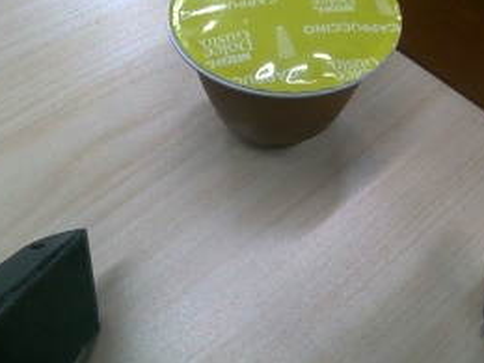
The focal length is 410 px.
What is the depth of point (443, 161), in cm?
12.1
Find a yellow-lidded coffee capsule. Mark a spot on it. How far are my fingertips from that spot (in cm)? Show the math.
Where the fingertips would meet: at (284, 244), depth ≈ 11.4 cm
Yellow-lidded coffee capsule: at (285, 45), depth ≈ 8.8 cm
Forward = object depth - fingertip depth = 8.8 - 11.4 = -2.6 cm
Right of the fingertips ≈ -0.2 cm
Down from the fingertips ≈ -4.5 cm
Straight-line distance = √(forward² + right² + down²) = √((-2.6)² + (-0.2)² + (-4.5)²) = 5.2 cm
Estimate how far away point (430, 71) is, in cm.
13.5
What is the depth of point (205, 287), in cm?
10.5
